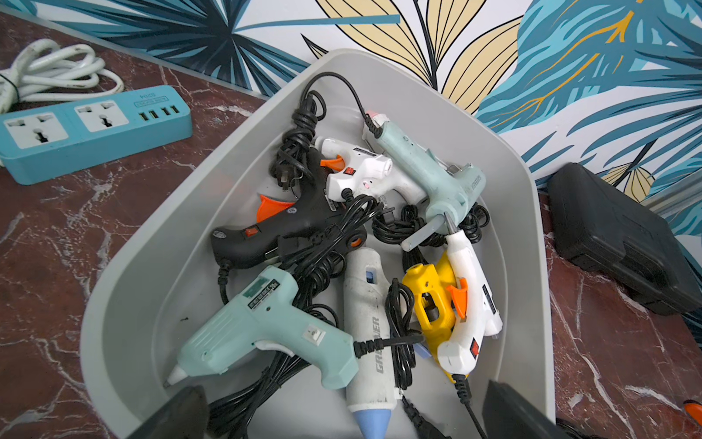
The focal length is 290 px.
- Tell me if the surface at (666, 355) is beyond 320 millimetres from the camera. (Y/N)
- Y
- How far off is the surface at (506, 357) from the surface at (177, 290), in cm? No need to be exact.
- 31 centimetres
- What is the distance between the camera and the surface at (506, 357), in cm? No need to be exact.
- 29 centimetres
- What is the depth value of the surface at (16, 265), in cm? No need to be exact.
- 22 centimetres
